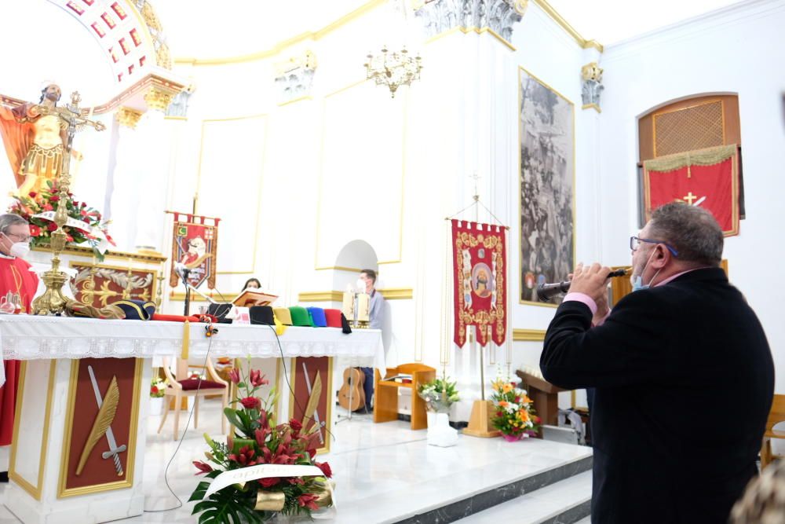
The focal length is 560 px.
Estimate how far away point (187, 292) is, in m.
4.176
